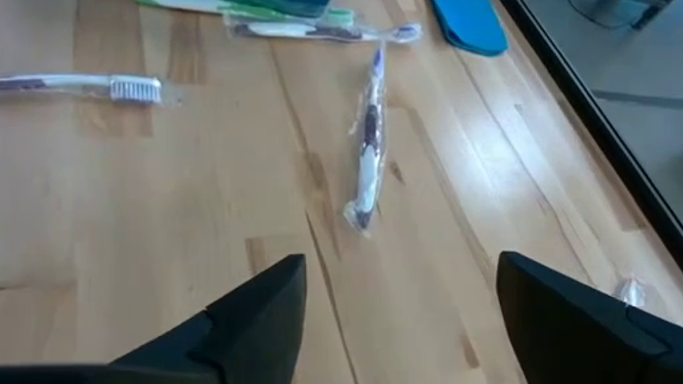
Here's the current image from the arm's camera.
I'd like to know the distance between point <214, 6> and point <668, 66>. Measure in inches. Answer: 140.8
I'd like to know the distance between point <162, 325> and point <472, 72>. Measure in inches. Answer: 15.0
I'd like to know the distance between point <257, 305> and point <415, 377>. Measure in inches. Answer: 8.2
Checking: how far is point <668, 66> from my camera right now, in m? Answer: 2.907
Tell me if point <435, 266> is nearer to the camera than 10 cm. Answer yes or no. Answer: No
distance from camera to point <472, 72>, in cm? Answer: 46.0
